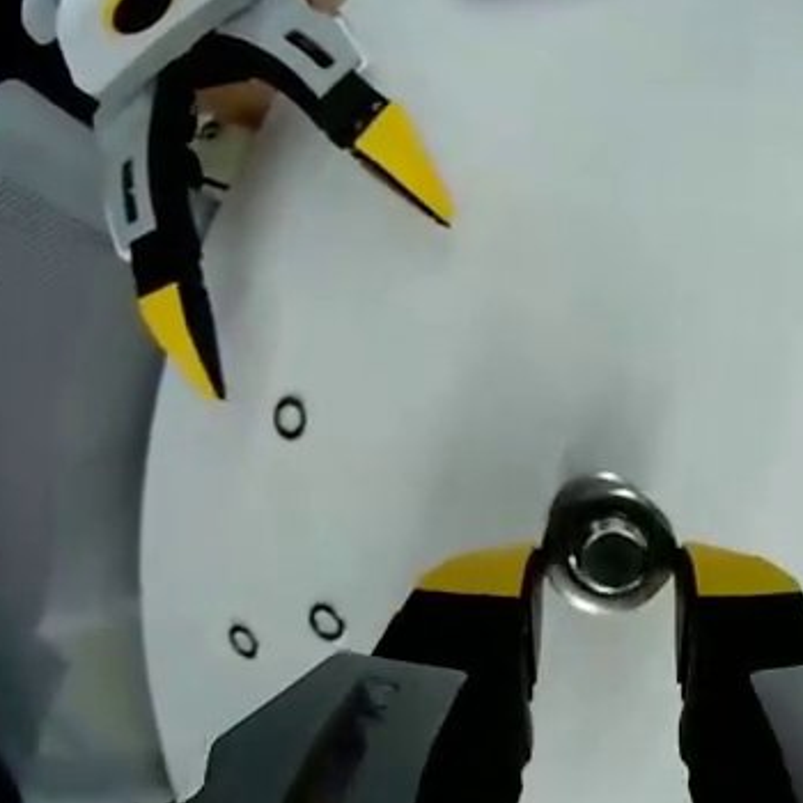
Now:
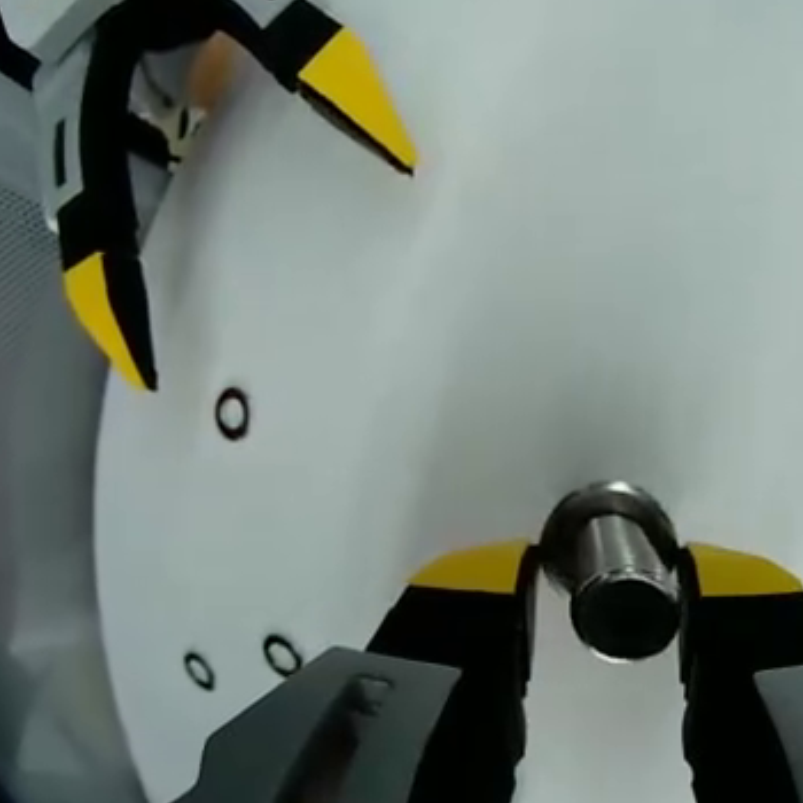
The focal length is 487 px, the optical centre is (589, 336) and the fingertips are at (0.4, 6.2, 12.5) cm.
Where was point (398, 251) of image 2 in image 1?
[433, 286]
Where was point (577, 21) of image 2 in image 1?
[584, 86]
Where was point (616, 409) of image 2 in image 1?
[609, 421]
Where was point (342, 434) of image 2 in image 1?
[386, 437]
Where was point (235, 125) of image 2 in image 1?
[281, 160]
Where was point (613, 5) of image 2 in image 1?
[617, 70]
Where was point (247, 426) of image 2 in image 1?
[303, 428]
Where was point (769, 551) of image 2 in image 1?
[764, 552]
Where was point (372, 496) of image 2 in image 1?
[409, 487]
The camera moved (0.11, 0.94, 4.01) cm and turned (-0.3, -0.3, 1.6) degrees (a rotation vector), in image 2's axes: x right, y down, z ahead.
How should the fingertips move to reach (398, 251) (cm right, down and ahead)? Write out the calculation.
In image 1: (433, 286)
Lens distortion: too large to triangulate
Depth by eye ≈ 15.2 cm
Right of the camera ≈ -6.4 cm
Down from the camera ≈ -2.8 cm
Offset = (right, down, depth) - fingertips = (-6.4, -2.8, 15.2) - (0.4, 6.2, 12.5) = (-6.8, -9.0, 2.7) cm
Between the fingers? no
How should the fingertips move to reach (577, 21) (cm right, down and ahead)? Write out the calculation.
In image 1: (584, 86)
Lens distortion: too large to triangulate
Depth by eye ≈ 17.3 cm
Right of the camera ≈ -0.5 cm
Down from the camera ≈ -13.1 cm
Offset = (right, down, depth) - fingertips = (-0.5, -13.1, 17.3) - (0.4, 6.2, 12.5) = (-0.9, -19.3, 4.8) cm
Between the fingers? no
